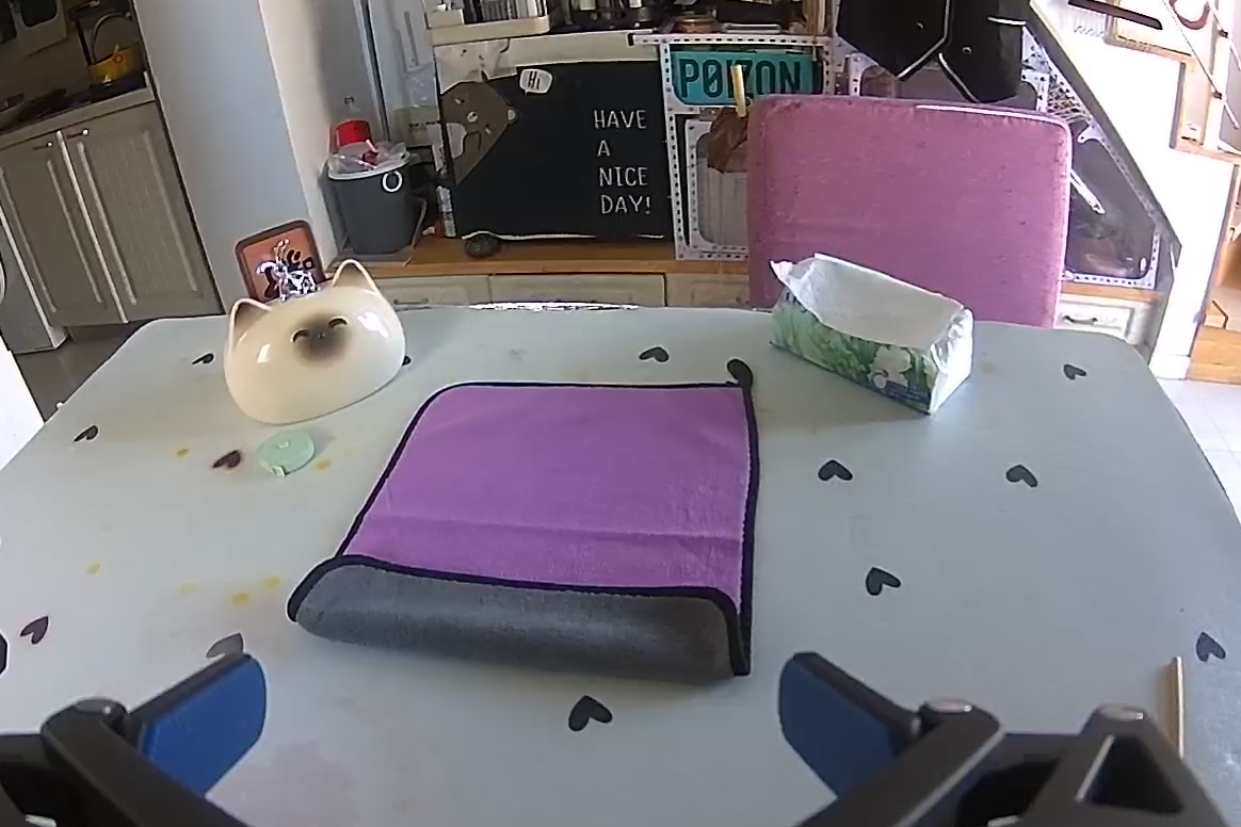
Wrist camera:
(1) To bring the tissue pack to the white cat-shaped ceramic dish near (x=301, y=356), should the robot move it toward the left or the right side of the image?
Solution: Left.
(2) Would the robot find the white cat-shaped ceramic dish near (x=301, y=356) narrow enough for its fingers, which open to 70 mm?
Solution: No.
